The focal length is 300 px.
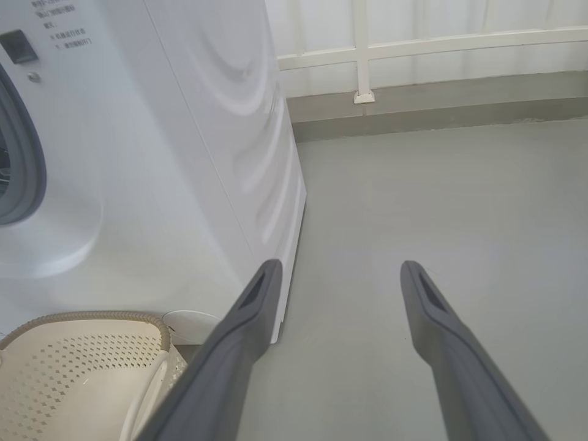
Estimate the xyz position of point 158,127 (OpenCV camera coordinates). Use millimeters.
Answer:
(-112, -77, 271)

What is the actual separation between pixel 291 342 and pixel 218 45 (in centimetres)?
45.0

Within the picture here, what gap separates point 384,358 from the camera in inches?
17.96

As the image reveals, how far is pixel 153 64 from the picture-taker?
26.5 cm

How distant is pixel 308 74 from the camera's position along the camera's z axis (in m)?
1.186

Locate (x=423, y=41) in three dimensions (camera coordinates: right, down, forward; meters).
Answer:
(0.433, -0.601, 0.994)

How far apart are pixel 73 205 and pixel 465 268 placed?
0.626 m

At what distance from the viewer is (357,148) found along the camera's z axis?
3.423ft

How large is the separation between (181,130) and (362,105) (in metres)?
0.949

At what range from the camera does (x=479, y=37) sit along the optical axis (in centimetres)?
95.5

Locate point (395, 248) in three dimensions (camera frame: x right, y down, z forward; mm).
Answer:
(223, 62, 638)

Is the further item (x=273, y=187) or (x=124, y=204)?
(x=273, y=187)

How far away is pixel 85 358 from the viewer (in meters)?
0.541

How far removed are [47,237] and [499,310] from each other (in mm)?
684

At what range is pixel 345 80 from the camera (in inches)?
46.11

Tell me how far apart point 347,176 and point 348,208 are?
0.163 metres

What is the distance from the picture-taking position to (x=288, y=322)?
553mm

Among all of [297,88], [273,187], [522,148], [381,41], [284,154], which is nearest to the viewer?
[273,187]

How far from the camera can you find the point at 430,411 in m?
0.378

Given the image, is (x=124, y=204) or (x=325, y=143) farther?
(x=325, y=143)

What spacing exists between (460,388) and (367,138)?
109.9cm

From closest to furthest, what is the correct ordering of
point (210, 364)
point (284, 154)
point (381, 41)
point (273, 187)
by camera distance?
point (210, 364)
point (273, 187)
point (284, 154)
point (381, 41)

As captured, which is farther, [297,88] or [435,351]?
[297,88]
